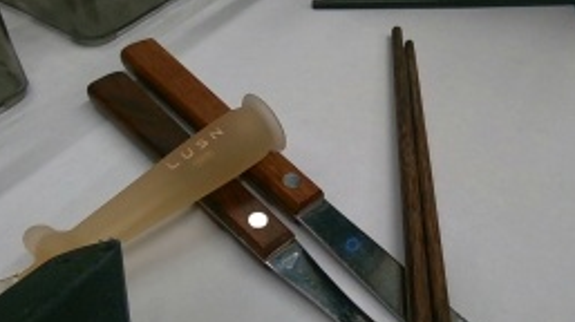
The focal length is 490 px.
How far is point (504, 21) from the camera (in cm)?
26.1
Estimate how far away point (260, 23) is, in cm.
23.0
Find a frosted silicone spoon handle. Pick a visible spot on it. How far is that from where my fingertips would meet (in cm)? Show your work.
Where the fingertips would meet: pixel (364, 253), depth ≈ 11.2 cm
Frosted silicone spoon handle: pixel (236, 141), depth ≈ 14.6 cm
Forward = object depth - fingertip depth = 14.6 - 11.2 = 3.4 cm
Right of the fingertips ≈ -3.5 cm
Down from the fingertips ≈ -3.2 cm
Total distance = √(forward² + right² + down²) = √(3.4² + (-3.5)² + (-3.2)²) = 5.8 cm
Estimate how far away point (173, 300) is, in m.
0.139
